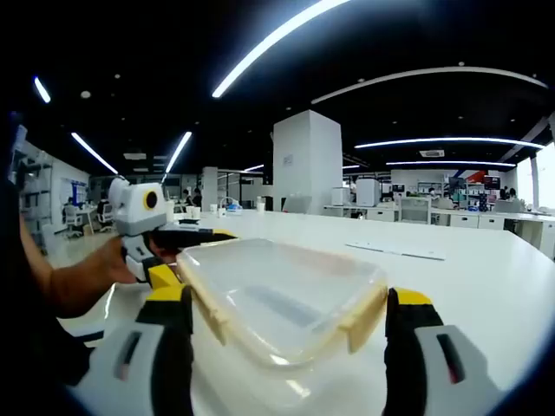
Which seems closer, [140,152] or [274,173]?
[274,173]

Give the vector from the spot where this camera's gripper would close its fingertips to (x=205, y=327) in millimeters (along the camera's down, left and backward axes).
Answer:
(75, 102, -32)

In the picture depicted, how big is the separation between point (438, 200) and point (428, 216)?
2.423 feet

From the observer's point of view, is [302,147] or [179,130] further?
[179,130]

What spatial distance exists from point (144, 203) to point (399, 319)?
0.895 ft

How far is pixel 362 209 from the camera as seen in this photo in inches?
95.80

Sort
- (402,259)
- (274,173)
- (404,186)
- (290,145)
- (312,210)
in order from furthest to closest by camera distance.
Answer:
(404,186), (274,173), (290,145), (312,210), (402,259)

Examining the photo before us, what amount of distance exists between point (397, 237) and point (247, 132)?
4480 millimetres

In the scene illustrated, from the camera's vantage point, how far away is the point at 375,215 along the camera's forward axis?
2.257m

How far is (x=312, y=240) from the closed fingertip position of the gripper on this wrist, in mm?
461

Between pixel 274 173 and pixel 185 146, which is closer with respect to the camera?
pixel 274 173

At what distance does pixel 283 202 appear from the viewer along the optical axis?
3.106 m

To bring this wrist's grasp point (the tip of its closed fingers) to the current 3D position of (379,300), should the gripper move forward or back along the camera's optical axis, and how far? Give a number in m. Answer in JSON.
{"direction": "back", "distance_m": 0.021}

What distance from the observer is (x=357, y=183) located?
101.02 inches

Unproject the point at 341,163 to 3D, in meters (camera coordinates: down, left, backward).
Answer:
(-0.996, -1.143, -3.668)

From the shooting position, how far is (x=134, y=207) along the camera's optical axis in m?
0.167

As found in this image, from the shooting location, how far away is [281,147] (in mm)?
3634

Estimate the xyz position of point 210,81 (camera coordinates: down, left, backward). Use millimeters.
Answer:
(-2068, 1226, -2187)

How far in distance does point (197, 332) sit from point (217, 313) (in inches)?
4.40

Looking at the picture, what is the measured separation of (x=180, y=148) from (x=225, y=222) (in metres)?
5.072

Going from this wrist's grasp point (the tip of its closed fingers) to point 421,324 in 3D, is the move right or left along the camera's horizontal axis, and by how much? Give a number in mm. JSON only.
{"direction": "right", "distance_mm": 55}

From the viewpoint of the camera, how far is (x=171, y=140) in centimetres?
419.6

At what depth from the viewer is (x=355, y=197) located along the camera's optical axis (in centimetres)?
287.4

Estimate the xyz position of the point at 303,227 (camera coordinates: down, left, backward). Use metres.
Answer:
(0.077, -0.072, -0.827)

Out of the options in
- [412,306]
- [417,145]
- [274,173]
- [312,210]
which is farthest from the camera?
[417,145]

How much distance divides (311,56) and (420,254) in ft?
8.548

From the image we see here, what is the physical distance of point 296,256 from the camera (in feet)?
0.738
